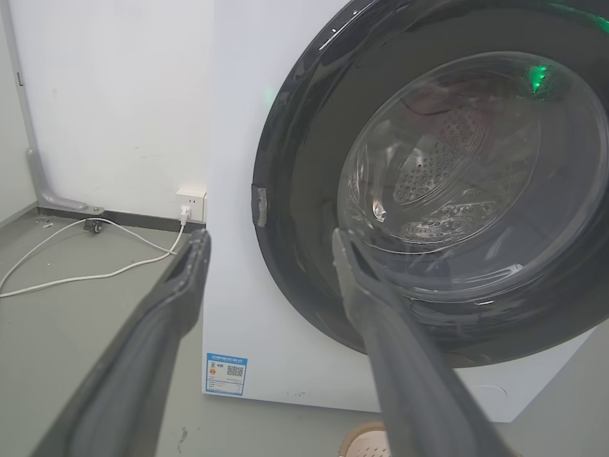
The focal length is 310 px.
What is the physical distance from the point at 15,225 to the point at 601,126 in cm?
144.7

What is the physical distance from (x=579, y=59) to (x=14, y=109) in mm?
1219

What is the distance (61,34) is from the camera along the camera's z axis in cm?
74.0

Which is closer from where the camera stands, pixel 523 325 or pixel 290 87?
pixel 290 87

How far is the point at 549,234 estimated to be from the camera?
0.41m

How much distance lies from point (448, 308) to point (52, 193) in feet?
3.99

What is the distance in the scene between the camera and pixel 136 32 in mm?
753

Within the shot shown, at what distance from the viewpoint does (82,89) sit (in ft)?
2.69

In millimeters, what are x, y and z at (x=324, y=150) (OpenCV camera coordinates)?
(20, -81, 324)

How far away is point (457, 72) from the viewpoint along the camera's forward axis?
0.32 metres

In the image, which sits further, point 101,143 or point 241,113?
point 101,143

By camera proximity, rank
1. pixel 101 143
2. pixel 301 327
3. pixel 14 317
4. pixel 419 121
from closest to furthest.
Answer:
pixel 419 121, pixel 301 327, pixel 14 317, pixel 101 143

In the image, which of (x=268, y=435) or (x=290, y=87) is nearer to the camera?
(x=290, y=87)

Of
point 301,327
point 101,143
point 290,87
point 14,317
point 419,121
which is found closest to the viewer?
point 290,87

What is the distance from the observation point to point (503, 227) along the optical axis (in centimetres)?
44.6

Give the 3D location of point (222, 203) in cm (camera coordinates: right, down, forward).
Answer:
(-10.0, -3.1, 37.3)

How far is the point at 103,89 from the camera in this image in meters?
0.83

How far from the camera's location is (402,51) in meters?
0.28

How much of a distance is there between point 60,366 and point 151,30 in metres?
0.82

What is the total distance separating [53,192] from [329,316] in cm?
109.3

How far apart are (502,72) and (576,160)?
5.66 inches

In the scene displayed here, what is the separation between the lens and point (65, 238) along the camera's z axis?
95.4 cm

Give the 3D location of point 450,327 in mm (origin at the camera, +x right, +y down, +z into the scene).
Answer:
(198, 134, 439)
